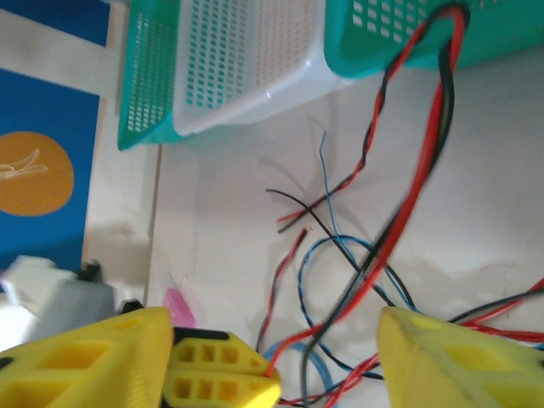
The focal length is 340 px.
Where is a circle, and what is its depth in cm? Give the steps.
Location: (36, 170)
Opposite edges: (37, 133), (37, 215)
Size in pixels = 215 - 133 = 82 px
Real size: about 16.1 cm
Distance = focal length * real size / size in pixels = 340 * 16.1 / 82 = 66.8 cm
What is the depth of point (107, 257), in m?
0.73
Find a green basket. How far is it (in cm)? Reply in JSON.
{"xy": [367, 31], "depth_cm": 24.6}
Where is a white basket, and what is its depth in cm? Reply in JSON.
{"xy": [250, 64], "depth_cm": 48.6}
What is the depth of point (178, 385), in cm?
17.5
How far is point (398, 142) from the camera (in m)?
0.30
